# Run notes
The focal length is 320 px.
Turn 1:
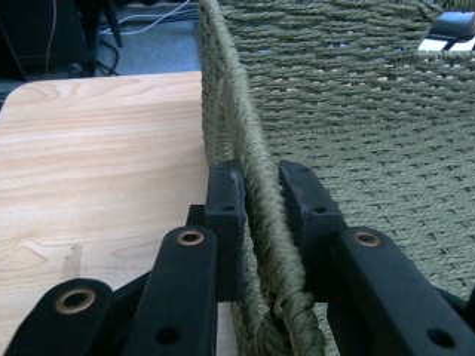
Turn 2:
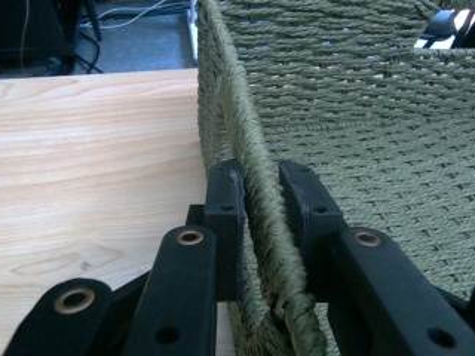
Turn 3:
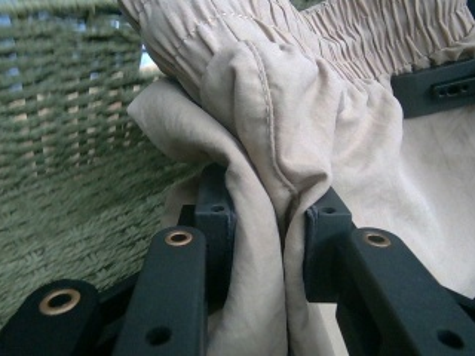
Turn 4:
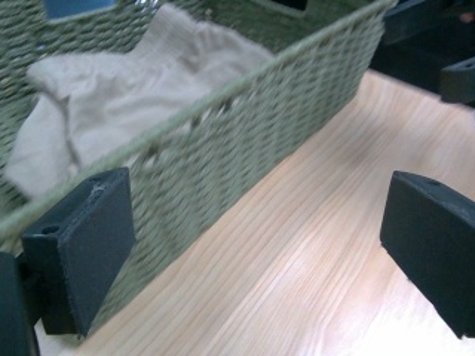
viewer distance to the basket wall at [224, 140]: 8 in
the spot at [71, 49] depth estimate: 14 in
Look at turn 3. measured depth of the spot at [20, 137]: 7 in
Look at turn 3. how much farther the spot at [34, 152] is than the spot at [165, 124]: 4 in
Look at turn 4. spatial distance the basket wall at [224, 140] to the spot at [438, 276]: 5 in
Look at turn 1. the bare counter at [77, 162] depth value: 9 in
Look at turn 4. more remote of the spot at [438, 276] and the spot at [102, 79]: the spot at [102, 79]
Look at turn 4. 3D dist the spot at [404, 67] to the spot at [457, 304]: 46 in
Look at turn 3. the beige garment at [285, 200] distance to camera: 3 in
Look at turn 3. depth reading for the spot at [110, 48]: 7 in
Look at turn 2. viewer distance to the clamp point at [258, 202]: 3 in
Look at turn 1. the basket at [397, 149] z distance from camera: 10 in
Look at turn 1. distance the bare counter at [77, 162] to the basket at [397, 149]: 10 in
